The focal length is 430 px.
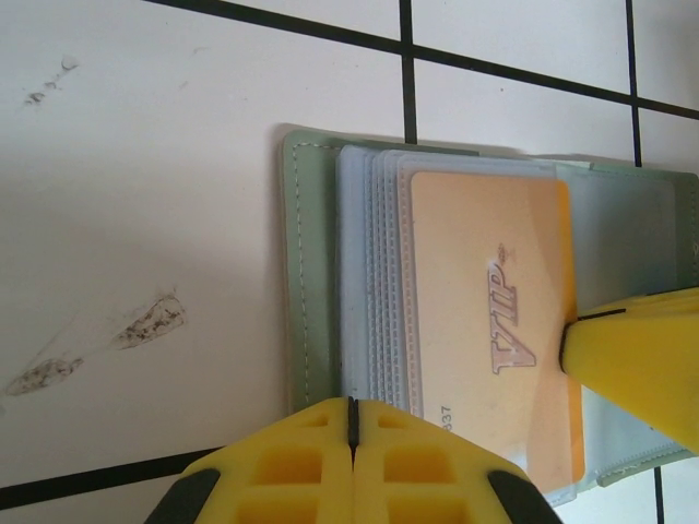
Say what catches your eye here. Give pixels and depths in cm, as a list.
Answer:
- card holder [310,273]: 10.0 cm

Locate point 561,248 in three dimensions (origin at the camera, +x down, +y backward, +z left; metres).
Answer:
(-0.005, -0.124, -0.062)

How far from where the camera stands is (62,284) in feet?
0.271

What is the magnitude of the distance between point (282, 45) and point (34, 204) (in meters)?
0.064

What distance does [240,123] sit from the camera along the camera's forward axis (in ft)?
0.322

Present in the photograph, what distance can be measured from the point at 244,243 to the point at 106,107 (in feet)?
0.128

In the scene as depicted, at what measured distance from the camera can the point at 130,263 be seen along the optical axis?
87 mm

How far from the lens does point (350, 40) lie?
4.37 inches

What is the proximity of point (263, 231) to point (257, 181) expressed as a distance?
0.012 m

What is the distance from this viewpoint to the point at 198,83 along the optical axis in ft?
0.311

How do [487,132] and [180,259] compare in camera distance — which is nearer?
[180,259]

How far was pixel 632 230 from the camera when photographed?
0.145 meters

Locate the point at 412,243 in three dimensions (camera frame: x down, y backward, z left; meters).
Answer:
(-0.005, -0.102, -0.015)

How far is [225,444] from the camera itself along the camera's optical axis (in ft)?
0.307

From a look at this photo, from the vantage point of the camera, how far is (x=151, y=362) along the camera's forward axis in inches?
3.47

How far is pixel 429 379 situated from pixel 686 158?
0.152 m

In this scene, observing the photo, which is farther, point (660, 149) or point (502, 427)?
point (660, 149)

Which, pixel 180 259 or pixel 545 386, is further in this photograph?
pixel 545 386
